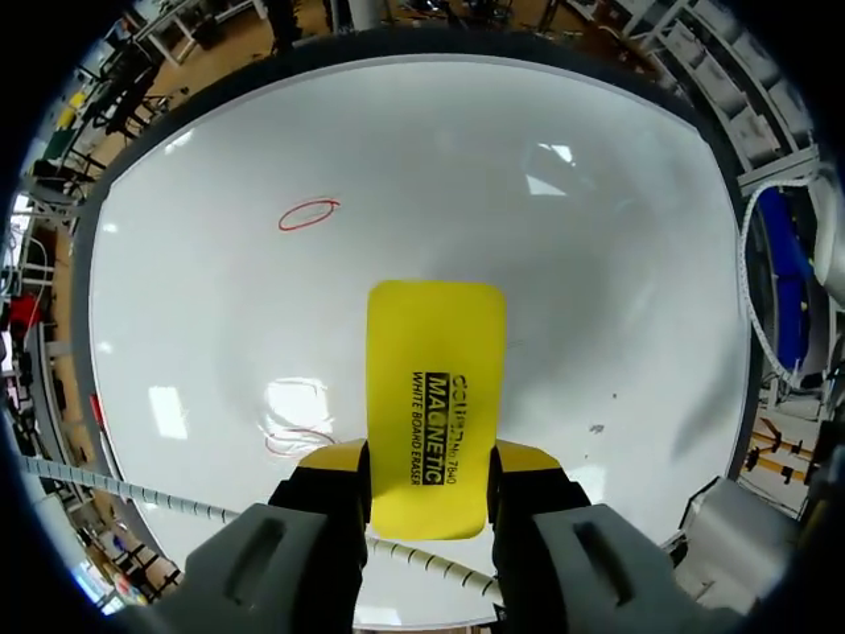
the yellow eraser span across:
43 mm
estimated depth of the short red stroke:
162 mm
